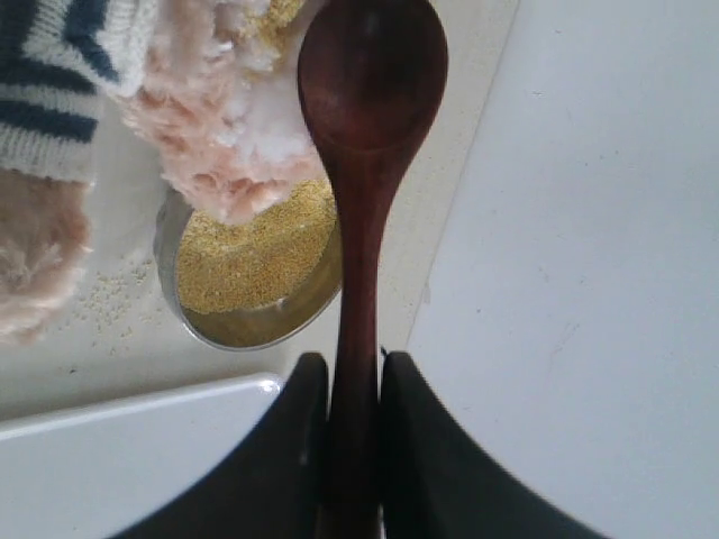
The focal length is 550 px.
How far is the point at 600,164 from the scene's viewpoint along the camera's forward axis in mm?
456

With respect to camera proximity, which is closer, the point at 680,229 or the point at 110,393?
the point at 110,393

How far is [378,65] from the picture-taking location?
0.118 m

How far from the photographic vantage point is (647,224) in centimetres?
43.3

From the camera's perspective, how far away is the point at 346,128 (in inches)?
4.70

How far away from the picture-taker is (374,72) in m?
0.119

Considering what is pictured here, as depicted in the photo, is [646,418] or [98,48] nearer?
[98,48]

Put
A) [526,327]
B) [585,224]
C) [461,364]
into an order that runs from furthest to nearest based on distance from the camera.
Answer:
[461,364], [526,327], [585,224]

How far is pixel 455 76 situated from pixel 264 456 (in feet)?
1.470

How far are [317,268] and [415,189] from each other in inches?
5.99

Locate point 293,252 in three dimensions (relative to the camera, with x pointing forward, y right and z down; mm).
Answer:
(378, -43, 4)

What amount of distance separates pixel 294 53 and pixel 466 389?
44.1 cm

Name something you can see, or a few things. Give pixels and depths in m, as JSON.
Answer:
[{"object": "wooden spoon", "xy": [369, 125], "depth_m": 0.119}]

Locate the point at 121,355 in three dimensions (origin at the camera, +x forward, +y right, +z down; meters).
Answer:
(0.360, -0.152, 0.071)

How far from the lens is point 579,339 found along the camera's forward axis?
1.551 feet

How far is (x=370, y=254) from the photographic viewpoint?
0.115 meters

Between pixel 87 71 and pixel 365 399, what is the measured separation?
0.129 m

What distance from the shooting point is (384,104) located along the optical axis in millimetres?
119
